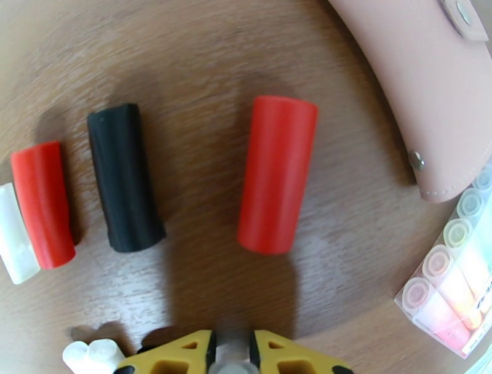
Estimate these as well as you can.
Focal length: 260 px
depth of the small dark pen cap at (x=135, y=227): 6.5 cm
distance from the small dark pen cap at (x=135, y=227) to the red cap at (x=284, y=121): 4.6 cm
the red cap at (x=284, y=121) aperture needed: 1.5 cm
